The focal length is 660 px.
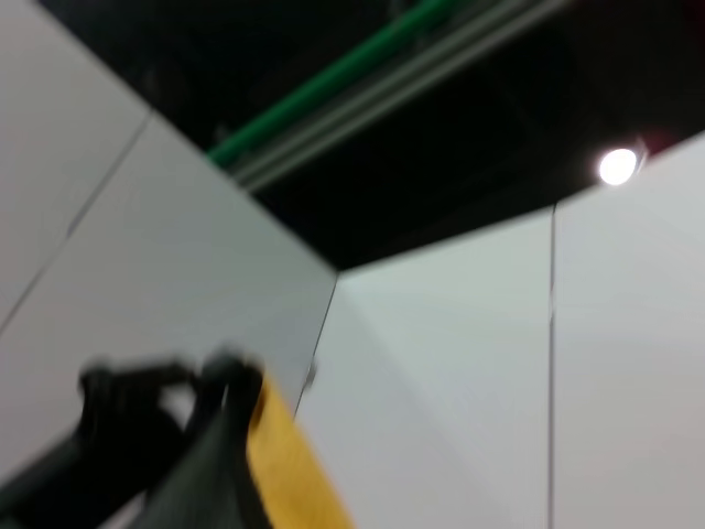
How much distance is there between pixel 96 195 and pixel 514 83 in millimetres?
1824

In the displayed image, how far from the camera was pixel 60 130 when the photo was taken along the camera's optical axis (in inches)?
31.83

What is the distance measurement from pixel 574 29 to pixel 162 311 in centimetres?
178.8

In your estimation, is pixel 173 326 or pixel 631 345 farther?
pixel 173 326

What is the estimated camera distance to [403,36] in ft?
6.73

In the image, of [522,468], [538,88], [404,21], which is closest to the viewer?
[522,468]

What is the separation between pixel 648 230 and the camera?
2.609ft

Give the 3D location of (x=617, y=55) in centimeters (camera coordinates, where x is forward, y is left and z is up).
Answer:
(216.0, -82.5, 67.6)

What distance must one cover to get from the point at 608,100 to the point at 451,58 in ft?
2.17

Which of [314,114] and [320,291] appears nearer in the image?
[320,291]

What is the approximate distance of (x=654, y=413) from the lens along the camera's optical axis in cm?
63.8

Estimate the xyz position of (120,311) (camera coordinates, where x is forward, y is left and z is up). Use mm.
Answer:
(794, 284, -53)

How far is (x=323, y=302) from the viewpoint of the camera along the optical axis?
42.15 inches

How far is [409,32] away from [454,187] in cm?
85.6

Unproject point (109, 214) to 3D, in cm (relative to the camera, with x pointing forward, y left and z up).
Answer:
(82.6, 30.8, 6.4)

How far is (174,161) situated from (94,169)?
4.98 inches

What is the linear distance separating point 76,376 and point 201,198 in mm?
315

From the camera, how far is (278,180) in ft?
8.08

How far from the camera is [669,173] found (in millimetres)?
838

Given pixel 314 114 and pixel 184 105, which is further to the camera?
pixel 184 105

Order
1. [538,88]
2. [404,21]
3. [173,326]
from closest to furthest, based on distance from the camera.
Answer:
1. [173,326]
2. [404,21]
3. [538,88]

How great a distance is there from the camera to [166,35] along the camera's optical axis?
256.7cm

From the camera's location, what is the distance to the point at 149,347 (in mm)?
807
